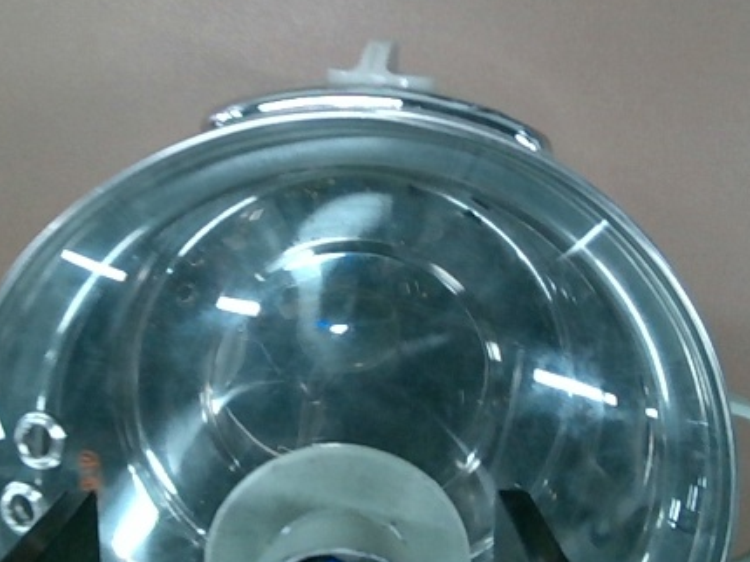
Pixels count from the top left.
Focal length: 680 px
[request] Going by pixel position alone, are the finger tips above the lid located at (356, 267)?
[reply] no
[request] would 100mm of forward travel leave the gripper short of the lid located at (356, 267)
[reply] no
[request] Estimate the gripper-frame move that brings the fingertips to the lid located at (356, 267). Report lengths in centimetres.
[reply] right 1.5cm, up 5.2cm, forward 5.6cm
